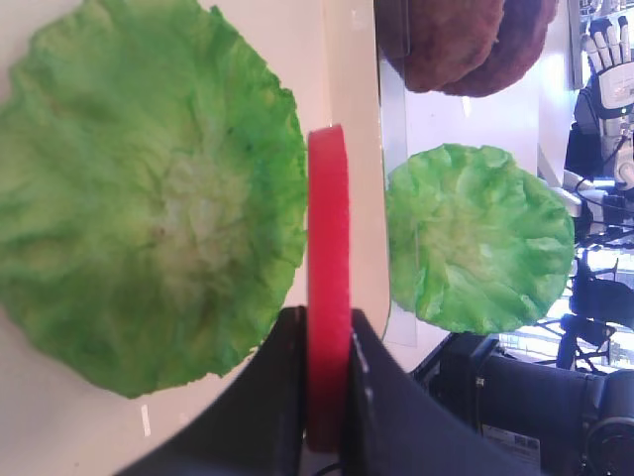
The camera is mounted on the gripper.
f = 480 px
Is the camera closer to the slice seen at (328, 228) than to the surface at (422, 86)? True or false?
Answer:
true
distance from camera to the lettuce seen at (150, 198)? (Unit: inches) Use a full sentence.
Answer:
In this image, the depth of the lettuce seen at (150, 198) is roughly 5.7 in.
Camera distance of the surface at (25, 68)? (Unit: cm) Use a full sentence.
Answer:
Relative to the camera, the surface at (25, 68) sits at a depth of 11.5 cm.
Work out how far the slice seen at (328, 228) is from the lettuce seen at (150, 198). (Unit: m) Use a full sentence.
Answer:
The 3D distance between the slice seen at (328, 228) and the lettuce seen at (150, 198) comes to 0.075 m.
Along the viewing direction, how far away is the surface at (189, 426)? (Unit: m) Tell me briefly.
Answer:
The surface at (189, 426) sits 0.070 m from the camera.
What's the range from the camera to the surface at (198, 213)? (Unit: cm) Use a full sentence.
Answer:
The range from the camera to the surface at (198, 213) is 15.9 cm.
